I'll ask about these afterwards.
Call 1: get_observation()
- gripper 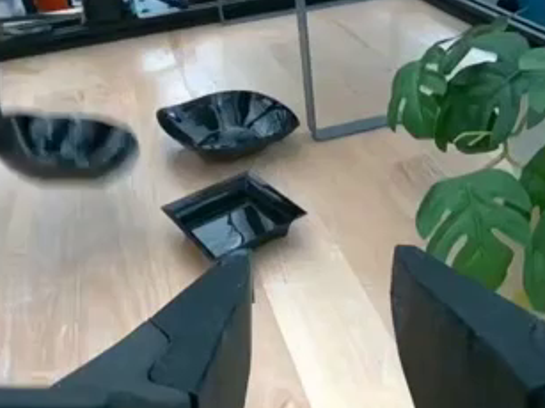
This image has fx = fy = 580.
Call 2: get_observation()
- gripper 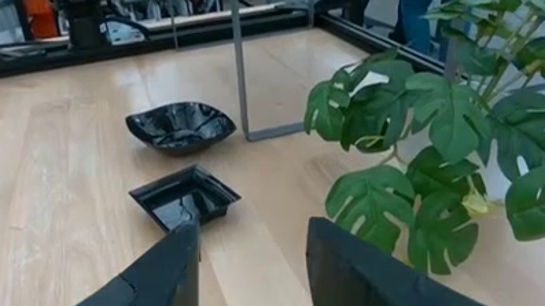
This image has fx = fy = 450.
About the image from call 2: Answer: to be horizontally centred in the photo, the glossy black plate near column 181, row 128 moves right.
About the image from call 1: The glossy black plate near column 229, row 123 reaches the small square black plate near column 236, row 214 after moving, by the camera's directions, 1 centimetre to the right, 6 centimetres down and 8 centimetres back.
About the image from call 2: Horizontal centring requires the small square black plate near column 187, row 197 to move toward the right.
